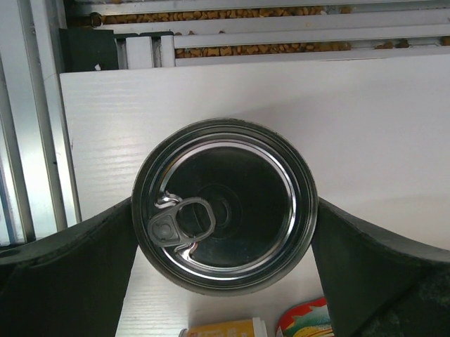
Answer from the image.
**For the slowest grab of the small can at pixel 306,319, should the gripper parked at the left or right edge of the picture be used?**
left

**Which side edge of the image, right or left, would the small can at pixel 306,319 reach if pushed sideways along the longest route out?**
left

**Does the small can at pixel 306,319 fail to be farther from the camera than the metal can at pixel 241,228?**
no

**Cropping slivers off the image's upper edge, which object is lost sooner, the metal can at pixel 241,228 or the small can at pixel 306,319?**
the metal can

